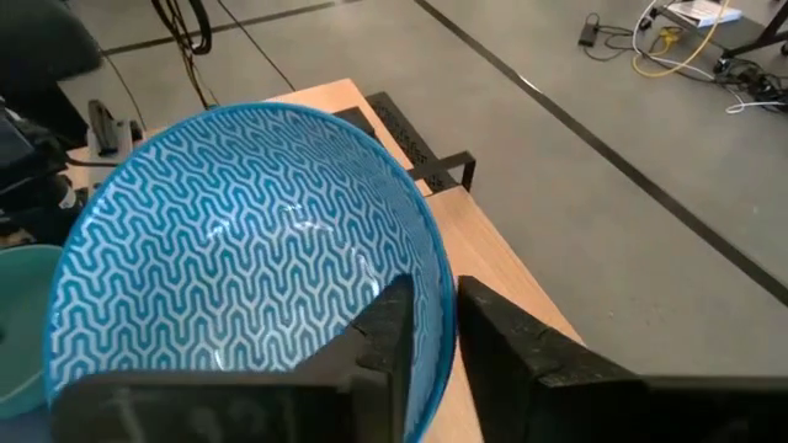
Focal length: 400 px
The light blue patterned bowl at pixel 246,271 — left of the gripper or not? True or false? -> True.
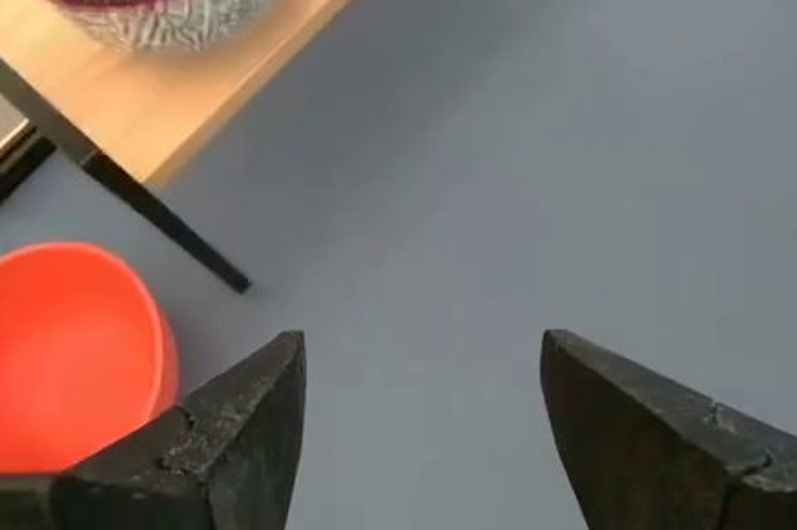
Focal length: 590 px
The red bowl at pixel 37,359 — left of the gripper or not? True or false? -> True.
